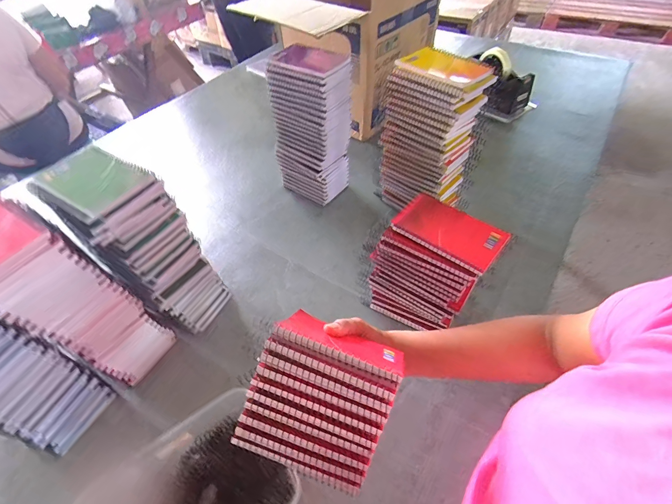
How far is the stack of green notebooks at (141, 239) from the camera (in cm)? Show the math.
Edges: (67, 156), (216, 316)
Physical size ≈ 33.1 cm
Apparent size = √((216 − 67)² + (316 − 156)²) = 219 px
Focal length ≈ 330 px
Distance = focal length × physical size ÷ apparent size = 330 × 33.1 ÷ 219 = 49.9 cm
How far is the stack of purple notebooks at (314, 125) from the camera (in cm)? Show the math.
Edges: (310, 47), (310, 200)
Physical size ≈ 31.2 cm
Apparent size = 200 − 47 = 153 px
Distance = focal length × physical size ÷ apparent size = 330 × 31.2 ÷ 153 = 67.3 cm
